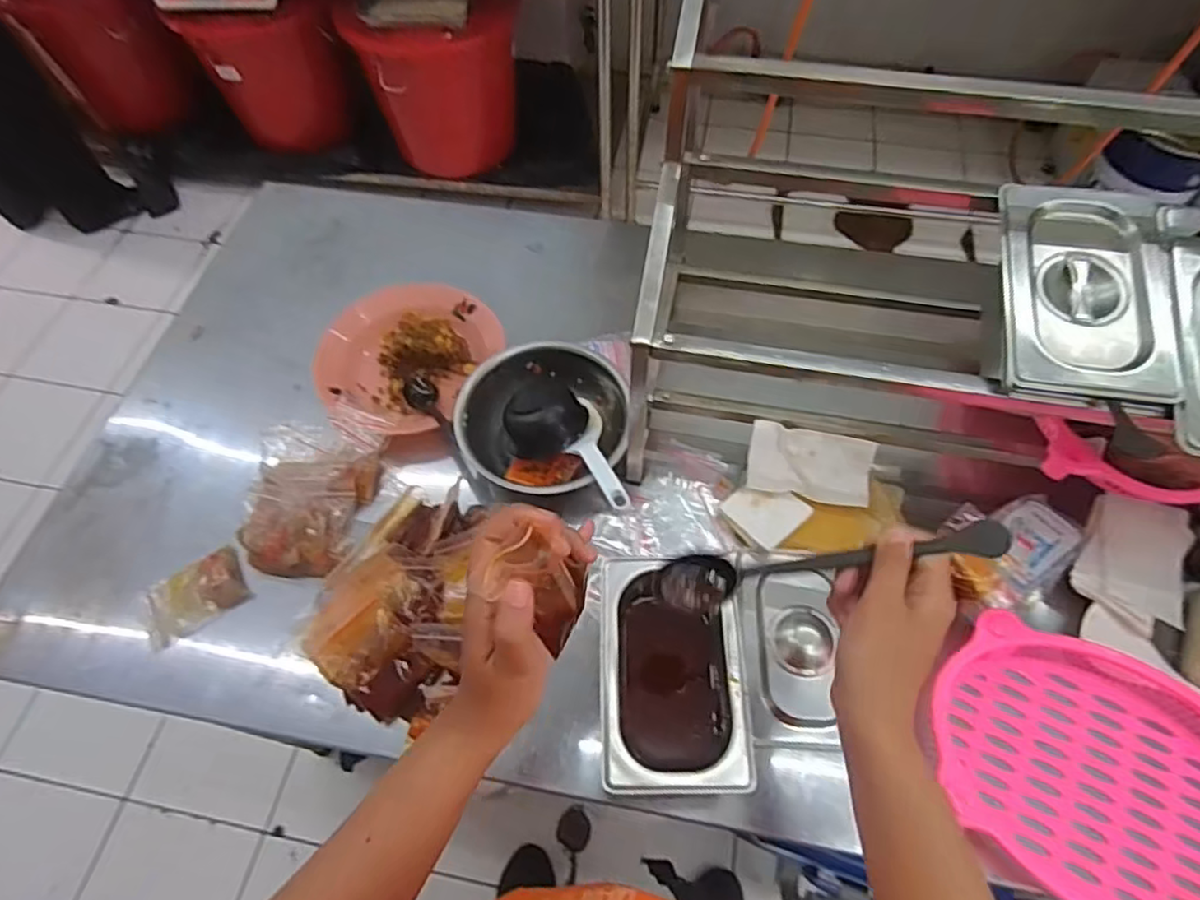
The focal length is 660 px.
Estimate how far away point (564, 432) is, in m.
0.635
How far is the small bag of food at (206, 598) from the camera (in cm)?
63.7
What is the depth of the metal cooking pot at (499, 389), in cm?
69.2
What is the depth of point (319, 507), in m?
0.634
